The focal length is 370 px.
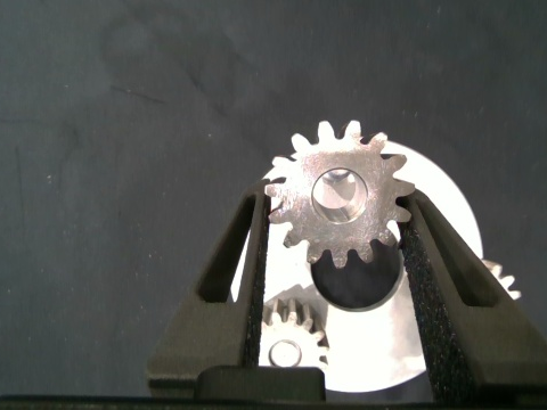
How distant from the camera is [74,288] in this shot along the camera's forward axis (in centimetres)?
21.1

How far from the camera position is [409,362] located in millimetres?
192

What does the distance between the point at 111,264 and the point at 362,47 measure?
186 mm

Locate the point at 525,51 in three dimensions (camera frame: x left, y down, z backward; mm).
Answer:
(-147, -89, -203)

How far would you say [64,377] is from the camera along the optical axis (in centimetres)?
21.1

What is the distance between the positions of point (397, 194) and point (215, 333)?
62 millimetres

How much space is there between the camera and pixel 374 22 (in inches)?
8.09

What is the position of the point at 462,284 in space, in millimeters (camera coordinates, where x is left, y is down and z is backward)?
(-46, 19, -87)

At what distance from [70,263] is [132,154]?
0.069 meters

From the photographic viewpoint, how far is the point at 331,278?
0.204 metres

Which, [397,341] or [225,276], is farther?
[397,341]

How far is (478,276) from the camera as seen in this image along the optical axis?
8.2cm

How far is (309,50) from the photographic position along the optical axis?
8.13 inches

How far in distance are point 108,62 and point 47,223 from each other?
95 millimetres

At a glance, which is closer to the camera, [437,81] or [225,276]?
[225,276]

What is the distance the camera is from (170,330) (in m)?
0.073

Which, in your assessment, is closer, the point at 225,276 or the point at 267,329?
the point at 225,276

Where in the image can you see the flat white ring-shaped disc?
(450,211)
